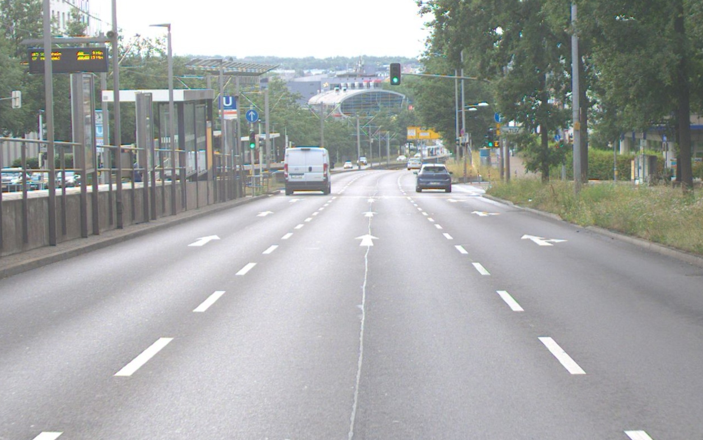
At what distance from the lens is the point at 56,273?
26.0m

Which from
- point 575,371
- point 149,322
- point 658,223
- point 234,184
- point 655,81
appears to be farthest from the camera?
point 234,184

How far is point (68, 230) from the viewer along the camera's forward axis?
106ft

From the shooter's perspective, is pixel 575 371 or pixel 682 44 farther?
pixel 682 44

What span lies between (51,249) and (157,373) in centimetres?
1603

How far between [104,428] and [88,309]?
344 inches

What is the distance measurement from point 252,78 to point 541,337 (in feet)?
196

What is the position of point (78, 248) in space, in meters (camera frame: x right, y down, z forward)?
(-4.36, 0.45, 30.68)

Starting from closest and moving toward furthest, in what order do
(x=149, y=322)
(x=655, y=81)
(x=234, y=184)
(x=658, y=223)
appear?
(x=149, y=322)
(x=658, y=223)
(x=655, y=81)
(x=234, y=184)

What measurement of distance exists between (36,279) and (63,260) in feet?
12.2

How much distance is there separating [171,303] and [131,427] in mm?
9579

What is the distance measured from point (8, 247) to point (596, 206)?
23639 mm

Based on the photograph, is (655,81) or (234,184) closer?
(655,81)

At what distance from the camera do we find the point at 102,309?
19986mm

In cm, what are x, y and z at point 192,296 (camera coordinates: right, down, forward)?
(-180, 86, 2186)

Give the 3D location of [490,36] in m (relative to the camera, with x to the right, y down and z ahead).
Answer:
(4.20, -5.50, 57.80)

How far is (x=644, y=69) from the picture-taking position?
3670 cm

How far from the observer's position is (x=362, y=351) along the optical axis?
52.4ft

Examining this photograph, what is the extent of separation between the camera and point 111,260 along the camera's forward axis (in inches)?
1143

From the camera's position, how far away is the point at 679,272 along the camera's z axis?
2626 centimetres

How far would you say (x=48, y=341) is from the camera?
16.7m

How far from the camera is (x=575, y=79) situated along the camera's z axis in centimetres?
5991
